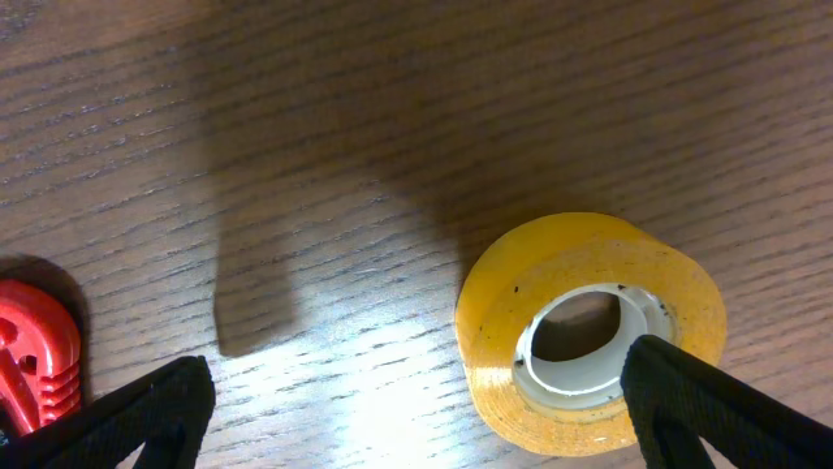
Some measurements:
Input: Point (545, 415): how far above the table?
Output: 17 mm
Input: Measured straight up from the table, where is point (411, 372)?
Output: 0 mm
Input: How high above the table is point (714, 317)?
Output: 17 mm
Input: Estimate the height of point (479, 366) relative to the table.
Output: 18 mm
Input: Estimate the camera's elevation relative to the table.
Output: 93 mm
